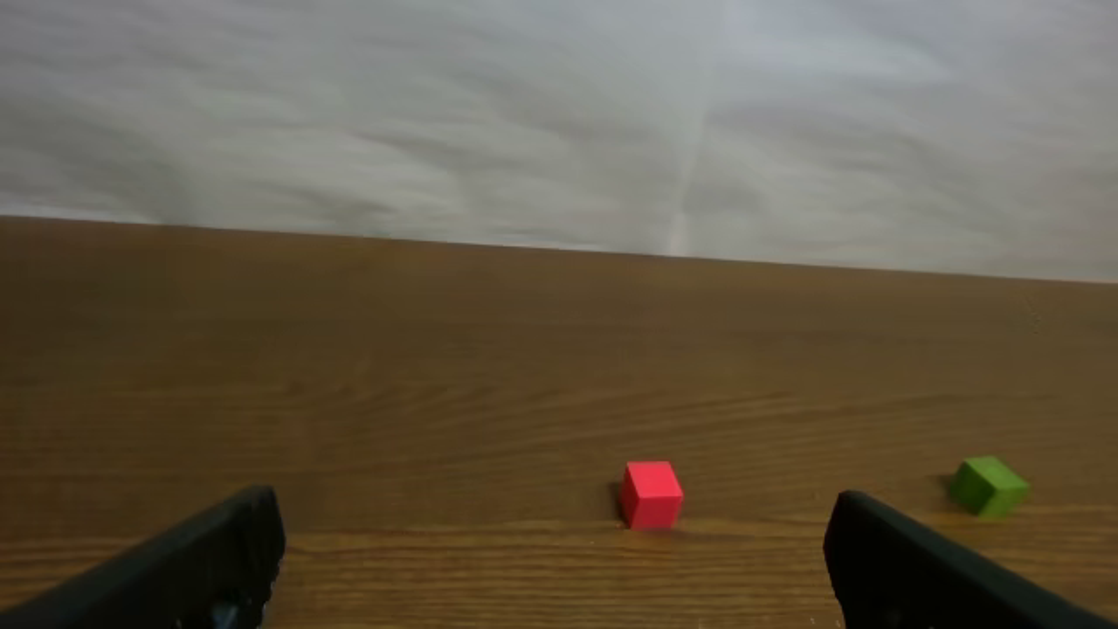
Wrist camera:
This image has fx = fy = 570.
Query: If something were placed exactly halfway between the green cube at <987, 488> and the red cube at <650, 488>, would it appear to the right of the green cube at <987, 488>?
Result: no
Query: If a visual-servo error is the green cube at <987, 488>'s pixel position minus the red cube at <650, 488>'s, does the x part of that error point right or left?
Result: right
